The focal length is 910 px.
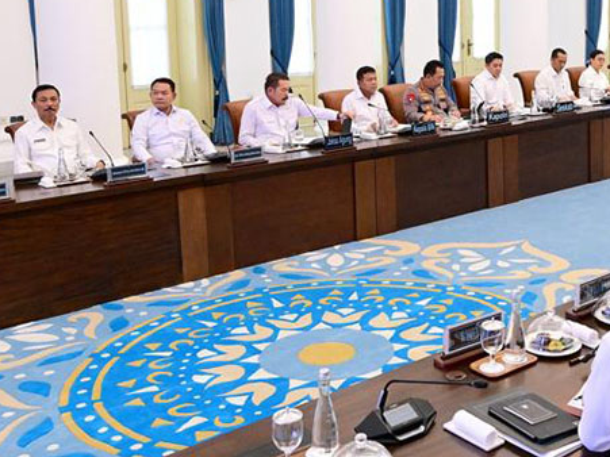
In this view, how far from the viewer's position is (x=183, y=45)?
10524mm

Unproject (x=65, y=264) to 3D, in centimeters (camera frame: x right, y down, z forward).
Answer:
(-133, 18, 553)

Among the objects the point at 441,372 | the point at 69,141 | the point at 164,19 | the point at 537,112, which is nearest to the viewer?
the point at 441,372

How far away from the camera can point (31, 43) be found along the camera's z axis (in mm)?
9345

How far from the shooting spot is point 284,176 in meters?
6.21

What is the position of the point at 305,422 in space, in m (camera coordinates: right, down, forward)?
(0.01, 0.52, 2.58)

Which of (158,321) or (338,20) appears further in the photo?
(338,20)

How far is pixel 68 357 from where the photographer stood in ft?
16.4

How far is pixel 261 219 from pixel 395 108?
2415 mm

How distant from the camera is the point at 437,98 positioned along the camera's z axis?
779cm

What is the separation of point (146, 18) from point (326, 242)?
484 centimetres

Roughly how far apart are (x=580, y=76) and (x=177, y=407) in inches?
265

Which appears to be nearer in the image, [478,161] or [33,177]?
[33,177]

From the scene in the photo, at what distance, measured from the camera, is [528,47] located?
10010 mm

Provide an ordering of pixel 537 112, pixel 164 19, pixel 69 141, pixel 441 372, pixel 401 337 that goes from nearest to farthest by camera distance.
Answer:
pixel 441 372, pixel 401 337, pixel 69 141, pixel 537 112, pixel 164 19

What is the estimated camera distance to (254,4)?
34.6 ft

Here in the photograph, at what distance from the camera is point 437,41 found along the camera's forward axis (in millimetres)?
11943

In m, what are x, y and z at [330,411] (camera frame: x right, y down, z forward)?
(0.08, 0.47, 2.46)

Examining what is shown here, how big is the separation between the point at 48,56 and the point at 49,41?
0.12 m

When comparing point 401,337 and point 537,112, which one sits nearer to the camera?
point 401,337

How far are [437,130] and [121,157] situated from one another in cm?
279

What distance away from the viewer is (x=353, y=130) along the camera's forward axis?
7348 mm

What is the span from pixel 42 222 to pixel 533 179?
412cm
